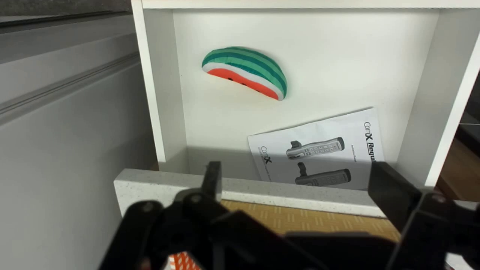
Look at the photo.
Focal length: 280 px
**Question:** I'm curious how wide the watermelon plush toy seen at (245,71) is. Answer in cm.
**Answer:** 5.4 cm

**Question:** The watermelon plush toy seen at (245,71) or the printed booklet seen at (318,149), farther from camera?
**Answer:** the printed booklet

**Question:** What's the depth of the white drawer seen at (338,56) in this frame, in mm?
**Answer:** 396 mm

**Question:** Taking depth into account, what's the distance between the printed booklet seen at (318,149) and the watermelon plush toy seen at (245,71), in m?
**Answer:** 0.183 m

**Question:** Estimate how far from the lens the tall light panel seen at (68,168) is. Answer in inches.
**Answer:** 15.8 in

